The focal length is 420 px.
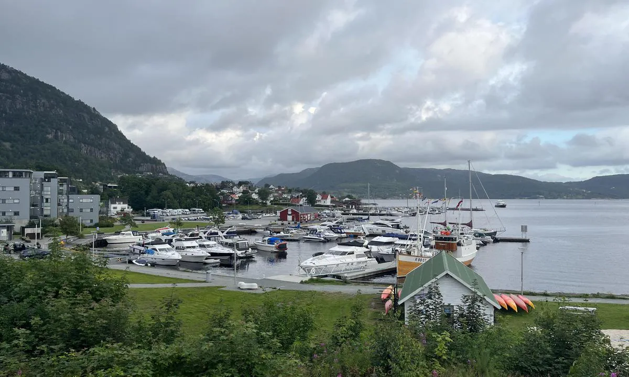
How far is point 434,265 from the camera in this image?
1731 centimetres

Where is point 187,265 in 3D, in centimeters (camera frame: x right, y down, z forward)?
(-1379, 833, 4562)

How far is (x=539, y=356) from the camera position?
9047 millimetres

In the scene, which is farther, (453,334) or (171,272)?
(171,272)

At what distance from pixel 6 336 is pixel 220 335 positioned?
5.88 metres

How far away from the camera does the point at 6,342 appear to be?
31.7 ft

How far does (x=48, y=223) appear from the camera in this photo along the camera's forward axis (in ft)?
184

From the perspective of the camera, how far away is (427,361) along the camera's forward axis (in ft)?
28.8

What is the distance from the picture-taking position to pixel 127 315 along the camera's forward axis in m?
9.62

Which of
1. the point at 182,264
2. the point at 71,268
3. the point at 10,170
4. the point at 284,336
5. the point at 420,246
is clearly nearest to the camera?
the point at 284,336

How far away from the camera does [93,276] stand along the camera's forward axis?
12.3m

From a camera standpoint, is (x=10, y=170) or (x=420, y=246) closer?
(x=420, y=246)

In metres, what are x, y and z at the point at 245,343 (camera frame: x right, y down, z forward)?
(-1.18, 2.67, 7.22)

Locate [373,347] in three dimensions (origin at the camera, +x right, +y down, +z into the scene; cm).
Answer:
(120, 325, 856)

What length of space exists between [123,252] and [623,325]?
154 feet

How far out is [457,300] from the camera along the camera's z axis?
1633 centimetres

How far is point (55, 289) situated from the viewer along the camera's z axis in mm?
11406

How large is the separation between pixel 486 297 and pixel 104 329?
12917 millimetres

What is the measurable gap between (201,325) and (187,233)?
5220 centimetres

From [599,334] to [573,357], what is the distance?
1.00 m

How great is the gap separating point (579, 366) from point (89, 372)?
876 cm

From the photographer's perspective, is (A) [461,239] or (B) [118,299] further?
(A) [461,239]

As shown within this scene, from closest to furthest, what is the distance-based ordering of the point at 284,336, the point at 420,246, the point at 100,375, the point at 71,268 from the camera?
the point at 100,375
the point at 284,336
the point at 71,268
the point at 420,246
